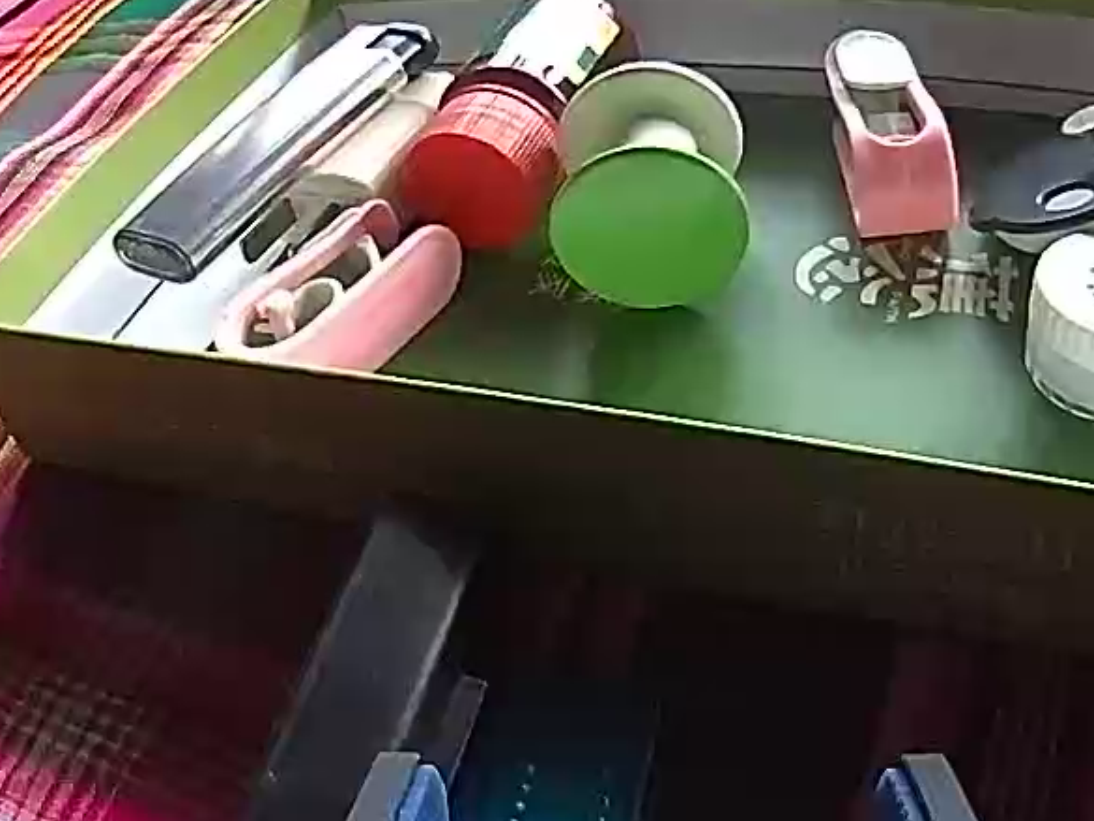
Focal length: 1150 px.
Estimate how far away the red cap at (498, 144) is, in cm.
21.2
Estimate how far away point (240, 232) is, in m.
0.201
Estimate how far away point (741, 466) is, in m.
0.139
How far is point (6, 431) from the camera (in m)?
0.211
